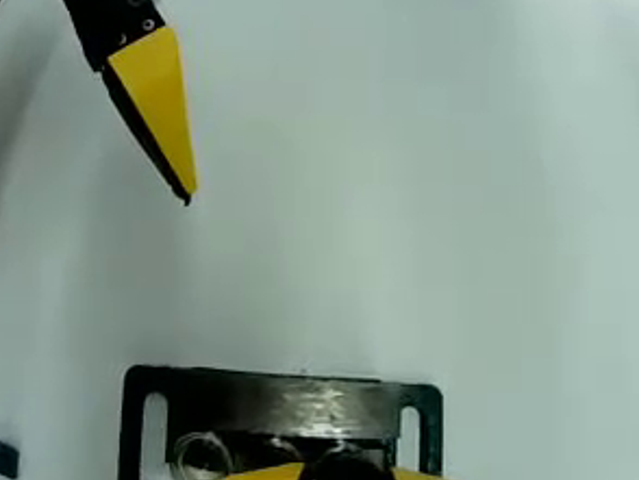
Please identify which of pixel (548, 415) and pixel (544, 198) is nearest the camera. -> pixel (548, 415)
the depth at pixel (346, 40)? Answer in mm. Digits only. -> 273
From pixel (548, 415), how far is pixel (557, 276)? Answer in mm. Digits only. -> 76
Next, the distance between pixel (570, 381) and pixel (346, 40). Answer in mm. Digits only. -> 240
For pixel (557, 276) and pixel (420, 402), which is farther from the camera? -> pixel (557, 276)
